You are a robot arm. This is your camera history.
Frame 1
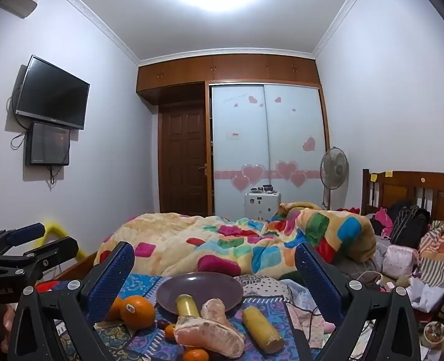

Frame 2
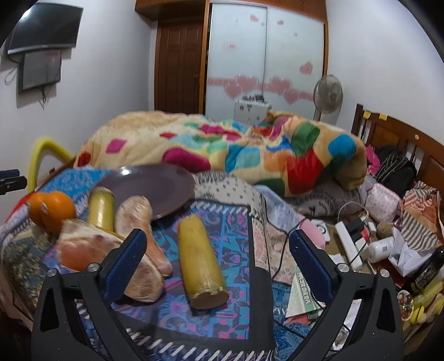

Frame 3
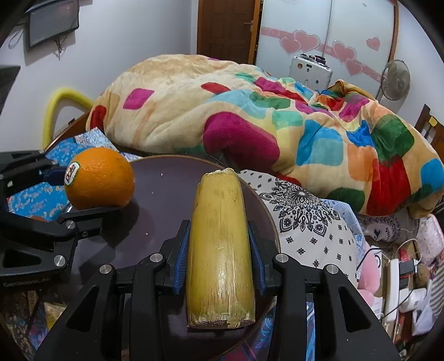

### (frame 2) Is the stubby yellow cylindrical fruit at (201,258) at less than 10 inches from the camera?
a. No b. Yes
b. Yes

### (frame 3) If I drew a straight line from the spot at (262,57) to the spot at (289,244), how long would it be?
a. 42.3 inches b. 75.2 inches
b. 75.2 inches

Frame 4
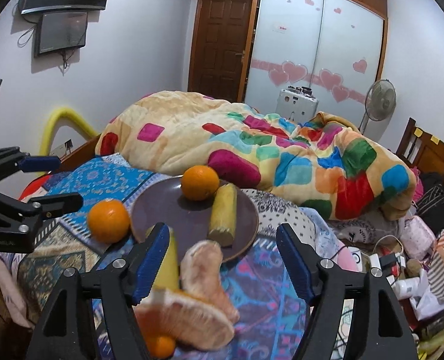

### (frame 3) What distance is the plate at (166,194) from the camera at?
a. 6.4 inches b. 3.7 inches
a. 6.4 inches

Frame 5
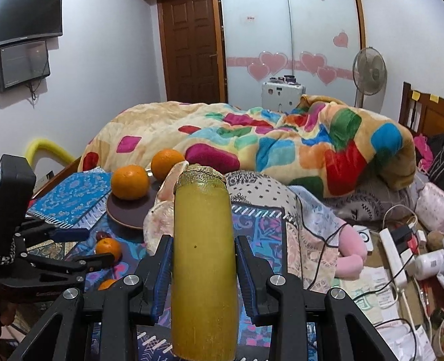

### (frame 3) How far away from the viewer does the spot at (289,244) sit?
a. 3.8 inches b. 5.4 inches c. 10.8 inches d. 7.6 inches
b. 5.4 inches

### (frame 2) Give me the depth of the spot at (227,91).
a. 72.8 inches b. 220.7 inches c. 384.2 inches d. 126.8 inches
a. 72.8 inches

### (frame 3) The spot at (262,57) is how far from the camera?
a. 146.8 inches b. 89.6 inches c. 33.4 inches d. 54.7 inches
d. 54.7 inches

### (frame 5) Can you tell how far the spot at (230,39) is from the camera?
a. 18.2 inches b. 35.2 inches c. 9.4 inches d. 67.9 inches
d. 67.9 inches

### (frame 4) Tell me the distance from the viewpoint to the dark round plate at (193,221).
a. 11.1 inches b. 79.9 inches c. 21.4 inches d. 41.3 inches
a. 11.1 inches

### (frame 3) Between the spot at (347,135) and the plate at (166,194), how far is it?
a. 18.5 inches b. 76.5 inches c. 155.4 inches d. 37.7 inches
a. 18.5 inches

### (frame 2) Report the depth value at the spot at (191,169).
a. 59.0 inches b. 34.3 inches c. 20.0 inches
c. 20.0 inches

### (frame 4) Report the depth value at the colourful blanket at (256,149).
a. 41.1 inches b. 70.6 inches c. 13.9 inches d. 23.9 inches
d. 23.9 inches

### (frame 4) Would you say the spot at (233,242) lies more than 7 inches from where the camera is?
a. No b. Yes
b. Yes

